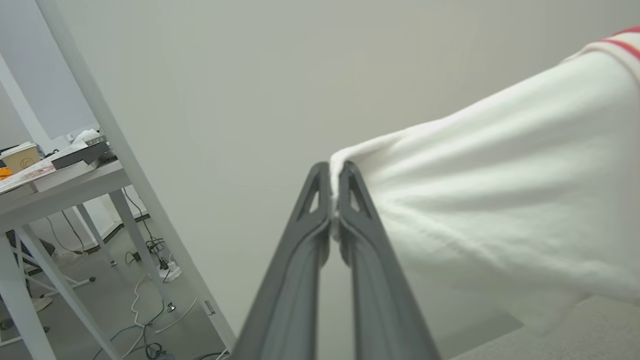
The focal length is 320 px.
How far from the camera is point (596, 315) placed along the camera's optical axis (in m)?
0.441

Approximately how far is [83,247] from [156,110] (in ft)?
7.984

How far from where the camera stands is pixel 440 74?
50.1cm

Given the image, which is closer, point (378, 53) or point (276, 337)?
point (276, 337)

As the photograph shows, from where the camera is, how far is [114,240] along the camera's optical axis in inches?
106.17

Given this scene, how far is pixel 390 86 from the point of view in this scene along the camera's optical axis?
50.2cm

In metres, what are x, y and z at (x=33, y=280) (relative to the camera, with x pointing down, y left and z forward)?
(0.641, 1.804, 1.978)

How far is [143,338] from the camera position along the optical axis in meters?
1.362

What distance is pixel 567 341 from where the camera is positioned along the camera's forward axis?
422 millimetres

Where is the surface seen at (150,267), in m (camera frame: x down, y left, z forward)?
(0.389, 0.753, 1.427)

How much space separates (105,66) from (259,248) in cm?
39.1

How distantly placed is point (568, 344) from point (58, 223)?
2.797 m

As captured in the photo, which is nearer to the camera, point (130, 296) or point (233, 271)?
point (233, 271)

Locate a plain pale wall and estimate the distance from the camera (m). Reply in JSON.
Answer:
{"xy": [296, 25], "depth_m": 0.458}

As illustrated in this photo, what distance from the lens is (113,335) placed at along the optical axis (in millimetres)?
1465

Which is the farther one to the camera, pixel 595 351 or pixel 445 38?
pixel 445 38

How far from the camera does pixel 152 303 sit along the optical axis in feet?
5.248

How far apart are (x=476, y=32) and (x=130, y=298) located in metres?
1.977
